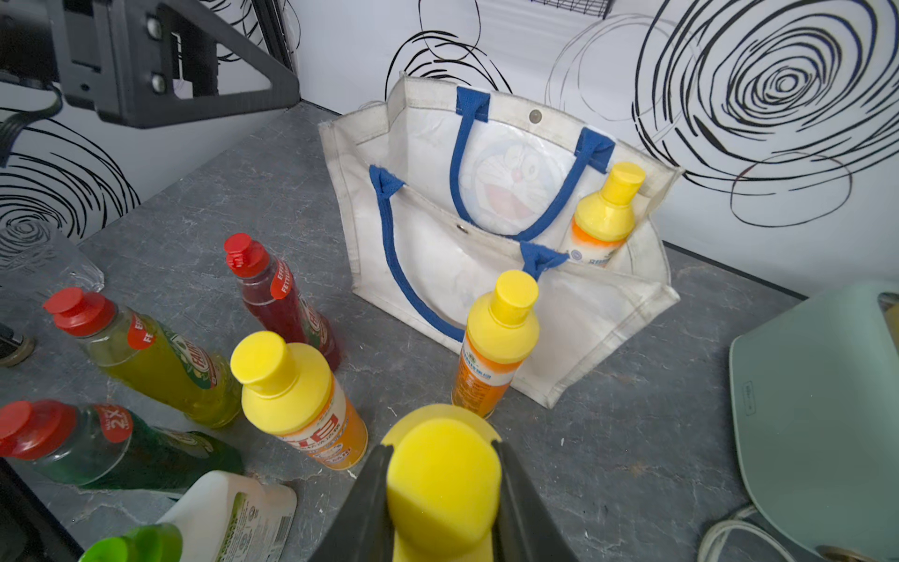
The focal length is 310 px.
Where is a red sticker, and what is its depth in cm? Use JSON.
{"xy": [113, 422], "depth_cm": 21.9}
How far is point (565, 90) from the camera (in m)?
0.519
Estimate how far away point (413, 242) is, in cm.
35.3
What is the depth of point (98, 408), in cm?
21.6
